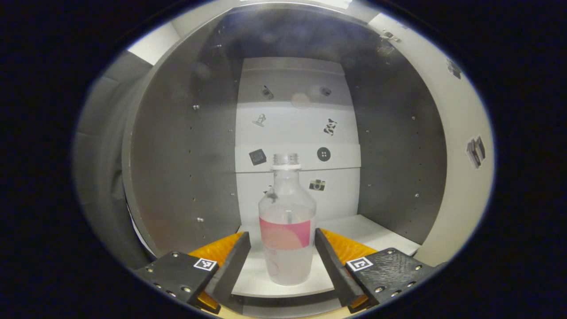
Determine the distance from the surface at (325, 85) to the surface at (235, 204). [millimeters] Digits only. 513
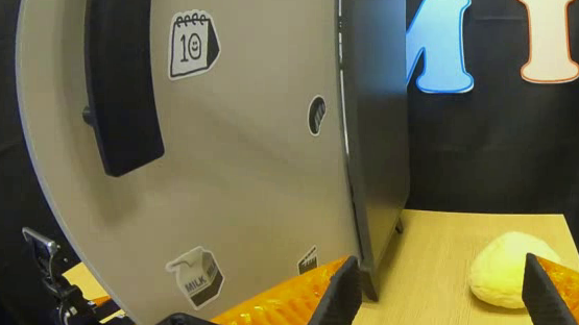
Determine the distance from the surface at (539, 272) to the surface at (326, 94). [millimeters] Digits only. 301
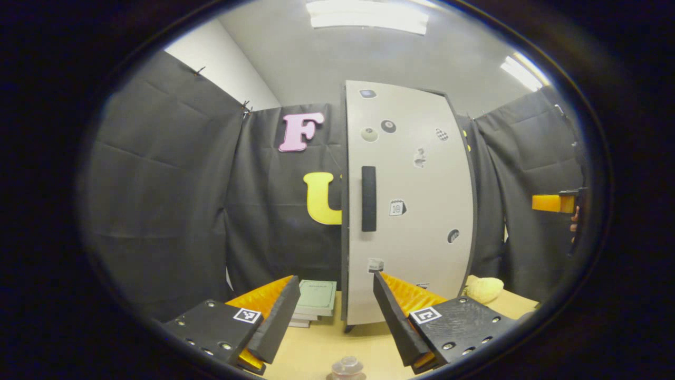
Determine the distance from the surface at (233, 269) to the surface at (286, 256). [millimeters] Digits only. 444
